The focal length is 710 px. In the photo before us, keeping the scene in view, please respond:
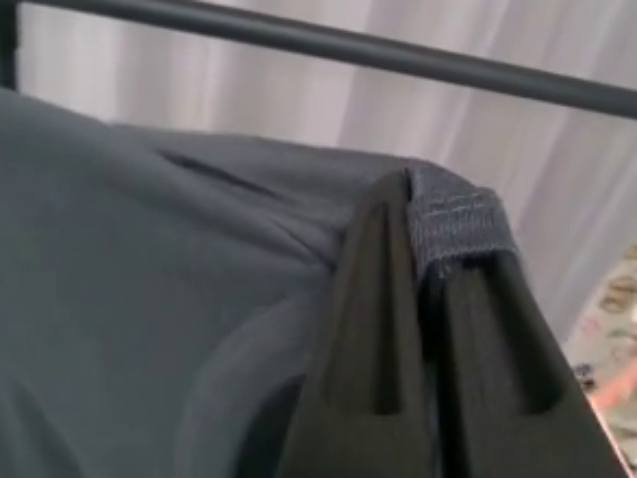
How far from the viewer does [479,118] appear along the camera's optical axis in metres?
1.21

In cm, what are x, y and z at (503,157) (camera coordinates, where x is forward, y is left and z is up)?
(126.8, -33.8, 14.8)

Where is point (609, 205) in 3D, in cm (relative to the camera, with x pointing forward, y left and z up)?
(134.7, -56.9, 6.5)

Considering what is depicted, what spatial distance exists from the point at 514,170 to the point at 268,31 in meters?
0.88

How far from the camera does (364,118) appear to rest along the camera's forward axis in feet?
4.05

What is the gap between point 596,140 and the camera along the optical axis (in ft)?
4.07

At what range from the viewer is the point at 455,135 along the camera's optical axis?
1226 mm

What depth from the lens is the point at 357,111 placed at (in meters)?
1.22

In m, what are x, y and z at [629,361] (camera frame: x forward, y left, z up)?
(0.651, -0.292, -0.116)

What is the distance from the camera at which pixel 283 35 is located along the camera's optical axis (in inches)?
19.51

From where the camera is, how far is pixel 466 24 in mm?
1098

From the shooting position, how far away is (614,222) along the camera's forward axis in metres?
1.38

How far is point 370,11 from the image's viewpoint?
3.573 feet
